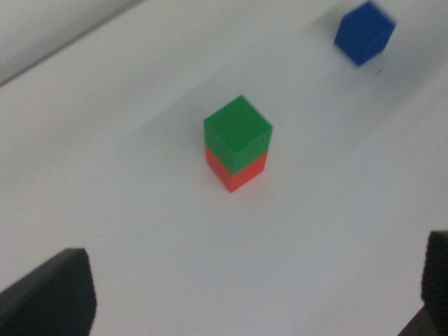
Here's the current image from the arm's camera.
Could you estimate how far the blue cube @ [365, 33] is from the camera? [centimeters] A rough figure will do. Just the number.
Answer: 55
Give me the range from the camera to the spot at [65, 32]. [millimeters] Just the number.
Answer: 621
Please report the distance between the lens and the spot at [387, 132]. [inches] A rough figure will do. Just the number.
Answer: 21
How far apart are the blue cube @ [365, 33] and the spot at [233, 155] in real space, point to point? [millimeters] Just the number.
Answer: 277
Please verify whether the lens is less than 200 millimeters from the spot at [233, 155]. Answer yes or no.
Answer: No
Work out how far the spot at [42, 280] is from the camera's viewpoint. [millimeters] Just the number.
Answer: 98
